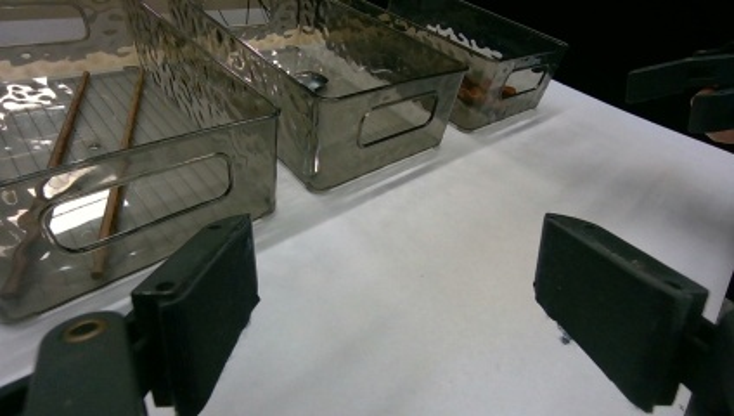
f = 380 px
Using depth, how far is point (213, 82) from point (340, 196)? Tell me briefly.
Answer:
Straight-line distance, point (213, 82) to point (340, 196): 11.7 centimeters.
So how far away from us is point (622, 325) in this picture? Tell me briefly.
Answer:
Point (622, 325) has a depth from the camera of 7.1 centimeters.
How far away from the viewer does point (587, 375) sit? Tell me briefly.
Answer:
The range from the camera to point (587, 375) is 20.1 centimeters.
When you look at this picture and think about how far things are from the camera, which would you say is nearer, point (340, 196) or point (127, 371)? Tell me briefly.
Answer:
Out of point (340, 196) and point (127, 371), closest to the camera is point (127, 371).
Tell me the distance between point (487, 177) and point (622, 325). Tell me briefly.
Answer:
As the crow flies, point (487, 177) to point (622, 325) is 27.1 centimeters.
